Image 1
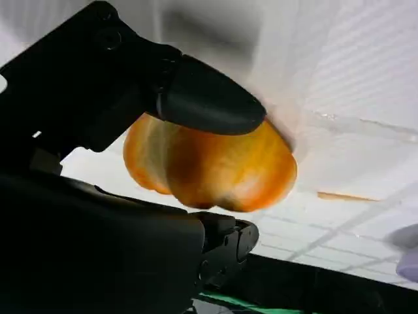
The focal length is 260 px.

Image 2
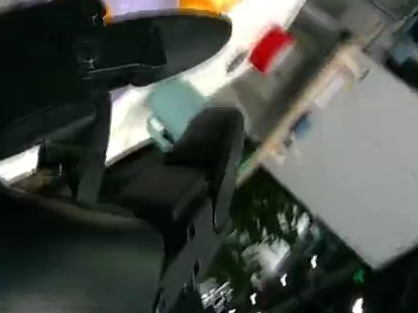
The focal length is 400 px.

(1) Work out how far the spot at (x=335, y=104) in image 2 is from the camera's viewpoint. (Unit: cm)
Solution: Maybe 241.8 centimetres.
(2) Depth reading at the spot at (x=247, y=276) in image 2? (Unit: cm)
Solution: It's 500.8 centimetres away.
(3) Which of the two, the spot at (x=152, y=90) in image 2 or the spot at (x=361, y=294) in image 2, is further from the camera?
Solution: The spot at (x=361, y=294) in image 2, it's more distant.
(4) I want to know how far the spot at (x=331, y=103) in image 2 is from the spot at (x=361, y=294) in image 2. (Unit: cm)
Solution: roughly 374.1 centimetres
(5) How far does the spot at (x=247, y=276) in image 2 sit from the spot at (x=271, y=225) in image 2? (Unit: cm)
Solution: I get 71.8 centimetres.
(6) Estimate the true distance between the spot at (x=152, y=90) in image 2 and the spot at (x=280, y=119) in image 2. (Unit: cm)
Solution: The distance is about 190.6 centimetres.
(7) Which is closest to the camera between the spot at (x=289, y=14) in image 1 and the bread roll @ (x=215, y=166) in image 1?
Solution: The spot at (x=289, y=14) in image 1 is closest.
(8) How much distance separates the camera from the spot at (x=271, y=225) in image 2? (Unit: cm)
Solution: Roughly 488.3 centimetres from the viewpoint.
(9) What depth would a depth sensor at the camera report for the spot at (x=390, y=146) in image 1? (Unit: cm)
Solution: Roughly 12.9 centimetres.
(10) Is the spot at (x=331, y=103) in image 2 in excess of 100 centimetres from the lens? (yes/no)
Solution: yes
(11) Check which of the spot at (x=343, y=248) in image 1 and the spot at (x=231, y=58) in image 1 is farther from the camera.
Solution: The spot at (x=343, y=248) in image 1 is deeper.
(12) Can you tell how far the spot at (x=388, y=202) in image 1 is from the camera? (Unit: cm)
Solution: Around 18.3 centimetres.
